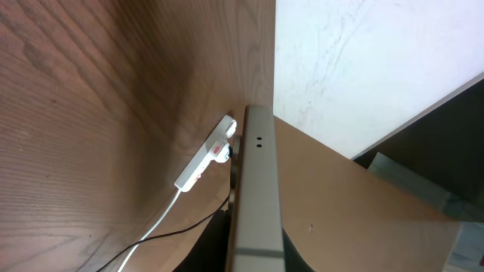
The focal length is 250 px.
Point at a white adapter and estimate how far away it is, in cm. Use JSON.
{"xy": [214, 151], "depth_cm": 56.0}
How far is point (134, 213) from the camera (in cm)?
48.5
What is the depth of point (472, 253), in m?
2.308
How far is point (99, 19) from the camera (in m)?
0.214
